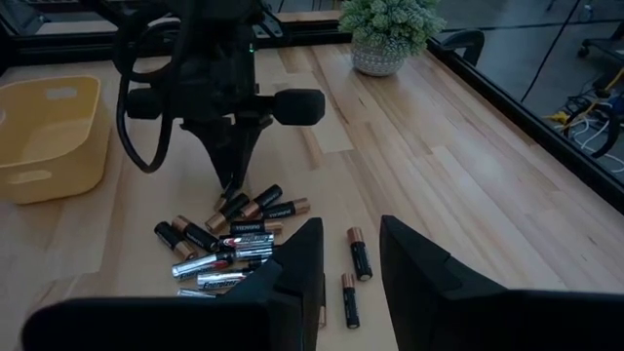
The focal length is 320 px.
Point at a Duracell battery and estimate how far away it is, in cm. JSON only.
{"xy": [170, 235], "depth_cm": 28.4}
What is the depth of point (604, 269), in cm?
29.5
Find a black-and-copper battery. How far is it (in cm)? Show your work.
Location: (352, 315)
Edges: (346, 273), (353, 328)
Size in pixels = √((353 − 346)² + (328 − 273)²) = 55 px
Physical size ≈ 4.4 cm
Distance from the camera = focal length × physical size / size in pixels = 320 × 4.4 / 55 = 25.6 cm
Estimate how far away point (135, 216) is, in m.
0.31
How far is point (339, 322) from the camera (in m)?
0.25
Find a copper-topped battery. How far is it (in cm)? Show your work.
Location: (228, 213)
Edges: (208, 230), (247, 196)
Size in pixels = √((247 − 208)² + (230 − 196)²) = 52 px
Physical size ≈ 5.0 cm
Distance from the camera = focal length × physical size / size in pixels = 320 × 5.0 / 52 = 30.8 cm
